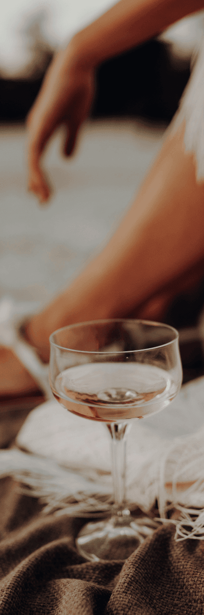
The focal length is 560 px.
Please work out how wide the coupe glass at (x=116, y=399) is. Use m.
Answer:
0.077 m.
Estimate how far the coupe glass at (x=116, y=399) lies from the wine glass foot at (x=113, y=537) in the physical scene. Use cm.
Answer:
10.0 cm.
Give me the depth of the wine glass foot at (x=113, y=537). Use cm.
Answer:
39.3 cm.
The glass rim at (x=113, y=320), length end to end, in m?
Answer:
0.096 m.
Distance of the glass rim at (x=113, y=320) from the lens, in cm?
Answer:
41.5 cm.
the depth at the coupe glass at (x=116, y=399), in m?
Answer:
0.376 m.
